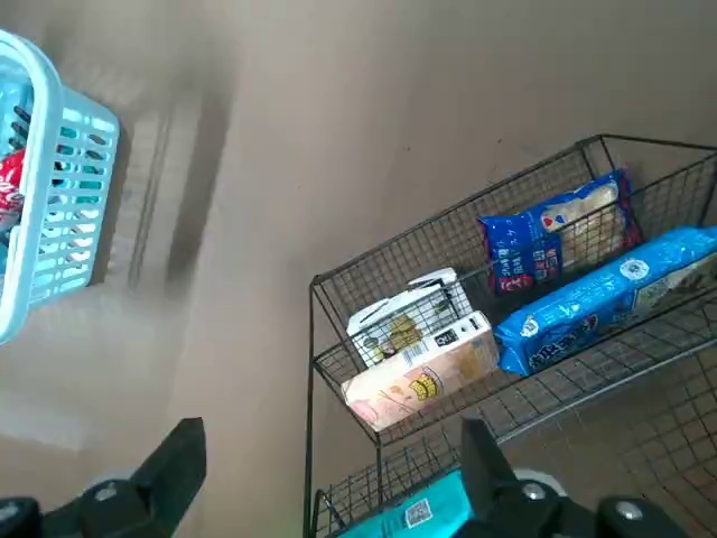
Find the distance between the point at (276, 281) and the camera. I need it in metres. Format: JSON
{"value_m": 0.602}
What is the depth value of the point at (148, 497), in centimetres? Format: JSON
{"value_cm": 10.3}
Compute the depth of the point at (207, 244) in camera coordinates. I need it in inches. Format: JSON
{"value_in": 23.6}
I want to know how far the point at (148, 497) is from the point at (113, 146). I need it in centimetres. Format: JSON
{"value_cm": 58.4}
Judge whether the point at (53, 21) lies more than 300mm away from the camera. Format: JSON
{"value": true}
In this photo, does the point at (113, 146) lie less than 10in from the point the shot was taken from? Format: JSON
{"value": false}
